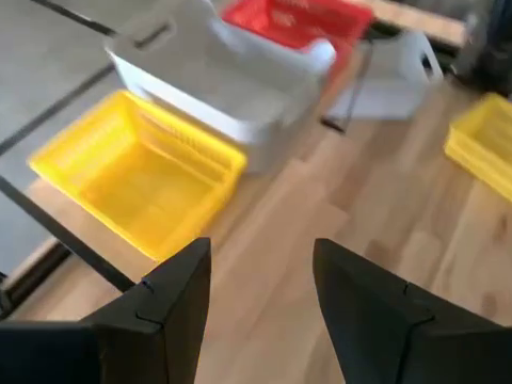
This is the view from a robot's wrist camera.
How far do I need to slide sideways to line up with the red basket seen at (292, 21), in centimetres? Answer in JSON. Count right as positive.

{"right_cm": 6.5}

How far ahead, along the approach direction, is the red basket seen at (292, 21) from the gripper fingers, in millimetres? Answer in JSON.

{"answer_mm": 427}

